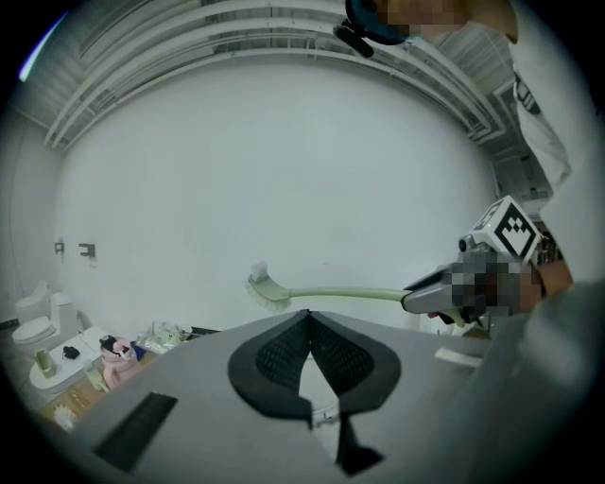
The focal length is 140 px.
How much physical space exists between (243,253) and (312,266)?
1.031 ft

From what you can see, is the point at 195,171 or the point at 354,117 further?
the point at 354,117

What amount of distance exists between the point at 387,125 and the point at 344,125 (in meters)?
0.34

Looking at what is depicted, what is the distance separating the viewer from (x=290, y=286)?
0.63 m

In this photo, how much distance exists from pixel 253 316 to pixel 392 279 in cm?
74.0

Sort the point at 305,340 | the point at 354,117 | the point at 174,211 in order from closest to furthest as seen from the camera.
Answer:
1. the point at 305,340
2. the point at 174,211
3. the point at 354,117

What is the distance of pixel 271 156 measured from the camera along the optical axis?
0.62 metres

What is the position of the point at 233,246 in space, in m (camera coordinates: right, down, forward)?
(-0.319, 0.022, 0.596)

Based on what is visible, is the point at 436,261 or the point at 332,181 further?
the point at 436,261

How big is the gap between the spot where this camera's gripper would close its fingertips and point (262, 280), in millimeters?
206

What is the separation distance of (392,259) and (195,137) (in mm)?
1282

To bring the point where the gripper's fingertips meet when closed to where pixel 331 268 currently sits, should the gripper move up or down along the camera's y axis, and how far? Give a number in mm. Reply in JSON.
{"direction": "down", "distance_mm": 76}

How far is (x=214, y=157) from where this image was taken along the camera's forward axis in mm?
586

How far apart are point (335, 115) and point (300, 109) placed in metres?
0.21

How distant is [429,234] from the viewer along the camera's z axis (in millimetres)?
739

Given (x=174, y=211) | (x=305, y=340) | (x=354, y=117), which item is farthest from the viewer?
(x=354, y=117)

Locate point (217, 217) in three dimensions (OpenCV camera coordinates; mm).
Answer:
(-396, -107, 588)

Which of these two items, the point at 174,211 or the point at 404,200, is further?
the point at 404,200

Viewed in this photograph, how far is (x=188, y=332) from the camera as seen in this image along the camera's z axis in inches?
20.16

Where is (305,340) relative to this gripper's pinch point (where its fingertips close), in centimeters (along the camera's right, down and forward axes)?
(-0.7, 2.3, -1.3)

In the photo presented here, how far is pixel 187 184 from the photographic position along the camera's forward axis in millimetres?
567

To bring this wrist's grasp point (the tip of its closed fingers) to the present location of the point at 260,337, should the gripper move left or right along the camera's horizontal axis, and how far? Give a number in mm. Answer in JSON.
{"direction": "left", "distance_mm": 31}

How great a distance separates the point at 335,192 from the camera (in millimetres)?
660

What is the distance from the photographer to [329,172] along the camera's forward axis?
25.92 inches

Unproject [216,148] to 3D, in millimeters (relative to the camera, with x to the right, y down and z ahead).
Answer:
(-455, -475, 587)

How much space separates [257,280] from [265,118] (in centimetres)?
83.2

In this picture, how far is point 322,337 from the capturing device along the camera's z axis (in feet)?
0.29
